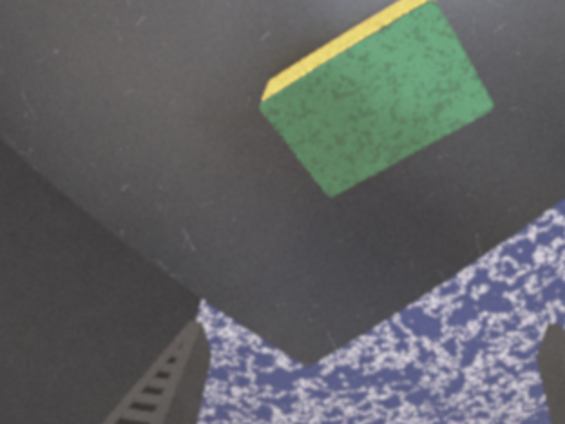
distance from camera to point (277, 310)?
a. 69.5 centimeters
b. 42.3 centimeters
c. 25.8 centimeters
b
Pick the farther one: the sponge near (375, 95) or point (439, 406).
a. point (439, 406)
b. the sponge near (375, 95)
a
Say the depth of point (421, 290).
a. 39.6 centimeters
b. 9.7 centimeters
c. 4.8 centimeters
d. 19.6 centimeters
a
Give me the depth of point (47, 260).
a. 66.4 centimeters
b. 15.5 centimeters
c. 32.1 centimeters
a
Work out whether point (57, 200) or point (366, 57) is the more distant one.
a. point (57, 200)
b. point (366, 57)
a
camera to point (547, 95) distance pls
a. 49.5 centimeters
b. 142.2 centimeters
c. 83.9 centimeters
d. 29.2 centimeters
d
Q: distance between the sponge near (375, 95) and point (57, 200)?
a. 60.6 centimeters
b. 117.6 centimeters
a
